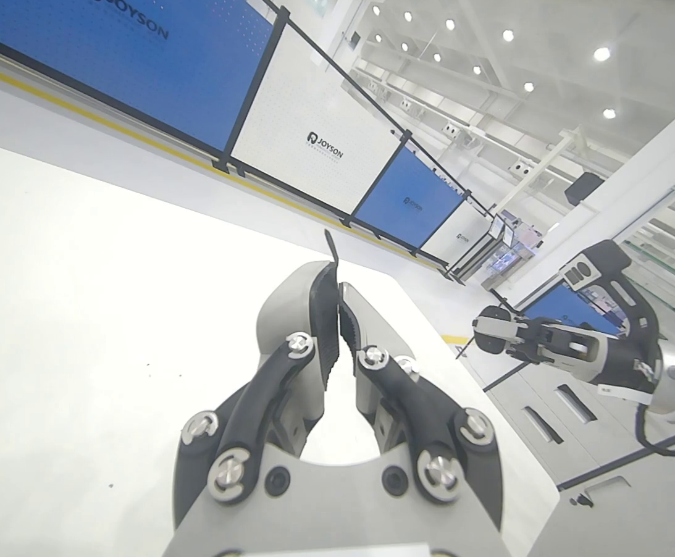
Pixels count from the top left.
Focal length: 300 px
does the camera sit more than 0.2 m from point (201, 325)
Answer yes or no.
Yes.
Give me the depth of point (496, 134). In m, please. No need to be exact.
4.8
Roughly how much farther back than point (119, 172) is point (515, 147)? In m, please. No need to be exact.
3.2
Can you see whether point (171, 87) or point (654, 234) is farther from the camera?
point (654, 234)
i need the depth for point (580, 100)
In m, please. No need to be exact.
3.8
What's the as-the-crow-flies distance from point (171, 87) to point (580, 100)? In m, please. No need to be exact.
5.1
How far is point (119, 172) to point (654, 234)? In m, please. No need to be exact.
5.5
